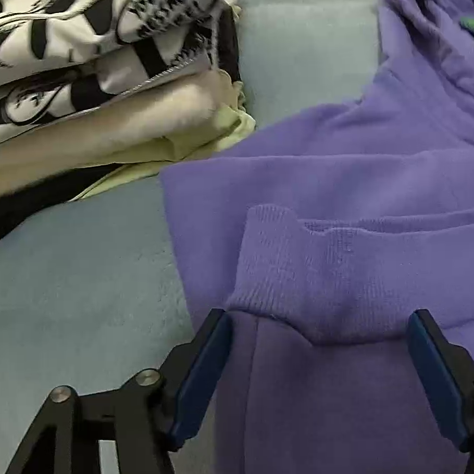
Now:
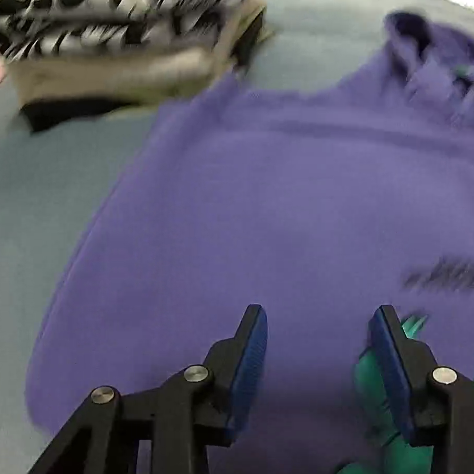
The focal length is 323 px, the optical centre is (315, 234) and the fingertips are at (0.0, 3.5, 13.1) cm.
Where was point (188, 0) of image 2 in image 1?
[163, 13]
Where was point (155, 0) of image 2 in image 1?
[104, 25]
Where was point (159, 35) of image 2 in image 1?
[125, 77]
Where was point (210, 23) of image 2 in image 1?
[202, 38]
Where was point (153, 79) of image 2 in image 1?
[137, 137]
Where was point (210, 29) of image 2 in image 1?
[203, 46]
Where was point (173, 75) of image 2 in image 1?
[165, 125]
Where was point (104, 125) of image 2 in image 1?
[86, 203]
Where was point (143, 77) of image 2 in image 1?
[121, 137]
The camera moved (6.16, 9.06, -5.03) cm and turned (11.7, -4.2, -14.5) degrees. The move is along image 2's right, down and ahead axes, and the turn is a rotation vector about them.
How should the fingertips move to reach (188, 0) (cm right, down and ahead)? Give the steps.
Match in image 1: (163, 13)
Lens distortion: too large to triangulate
Estimated depth ≈ 18.7 cm
Right of the camera ≈ -9.9 cm
Down from the camera ≈ -18.3 cm
Offset = (right, down, depth) - fingertips = (-9.9, -18.3, 18.7) - (0.0, 3.5, 13.1) = (-9.9, -21.8, 5.6) cm
Between the fingers? no
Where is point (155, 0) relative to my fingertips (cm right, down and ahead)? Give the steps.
Match in image 1: (104, 25)
Lens distortion: too large to triangulate
Estimated depth ≈ 18.2 cm
Right of the camera ≈ -12.8 cm
Down from the camera ≈ -18.7 cm
Offset = (right, down, depth) - fingertips = (-12.8, -18.7, 18.2) - (0.0, 3.5, 13.1) = (-12.8, -22.2, 5.1) cm
Between the fingers? no
